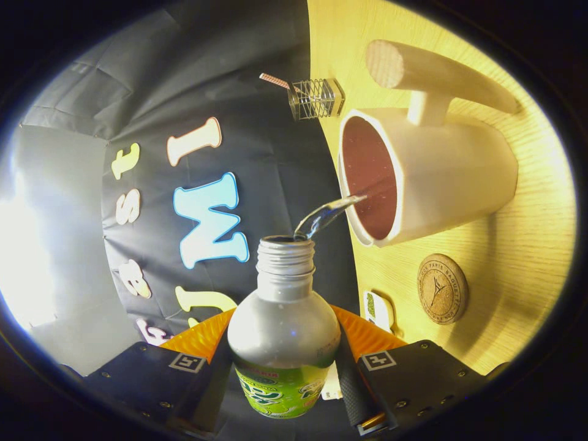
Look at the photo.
- the point at column 397, row 271/the white cup at column 438, row 177 closer to camera: the white cup at column 438, row 177
- distant one of the silver bottle at column 283, row 331, the point at column 125, row 305: the point at column 125, row 305
- nearest pick (the point at column 408, row 322, the round cork coaster at column 442, row 288): the round cork coaster at column 442, row 288
- sensor-to-point at column 398, row 316 distance: 28.5 cm
- the point at column 351, row 130 distance to camera: 11.4 cm
- the point at column 296, row 102 depth estimate: 34.9 cm
